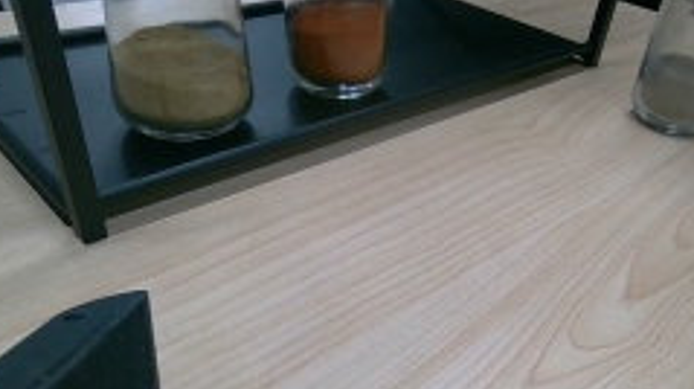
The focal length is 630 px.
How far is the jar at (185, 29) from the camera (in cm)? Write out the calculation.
Actual size ~ 6.0 cm
Edge pixels: (109, 38), (242, 24)
Size in pixels = sqrt((242 - 109)**2 + (38 - 24)**2) = 134 px
Distance from the camera = focal length * actual size / size in pixels = 630 * 6.0 / 134 = 28.2 cm
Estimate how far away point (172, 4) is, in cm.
27.0
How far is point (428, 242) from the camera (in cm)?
28.0
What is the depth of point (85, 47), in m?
0.395
